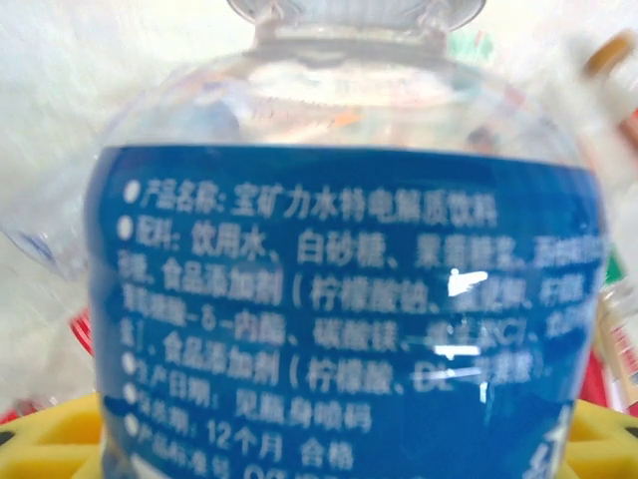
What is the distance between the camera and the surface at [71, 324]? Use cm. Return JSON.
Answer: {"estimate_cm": 25.2}
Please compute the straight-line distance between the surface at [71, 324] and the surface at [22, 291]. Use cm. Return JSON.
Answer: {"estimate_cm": 3.8}
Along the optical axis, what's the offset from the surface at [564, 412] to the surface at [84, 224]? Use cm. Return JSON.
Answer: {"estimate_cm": 20.2}
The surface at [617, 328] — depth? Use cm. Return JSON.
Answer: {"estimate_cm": 26.3}
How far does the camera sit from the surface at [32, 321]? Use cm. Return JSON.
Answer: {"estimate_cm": 24.8}
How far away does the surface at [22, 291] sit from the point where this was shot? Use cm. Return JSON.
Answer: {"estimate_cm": 25.1}
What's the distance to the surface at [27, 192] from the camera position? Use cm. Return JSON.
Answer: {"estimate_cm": 27.0}
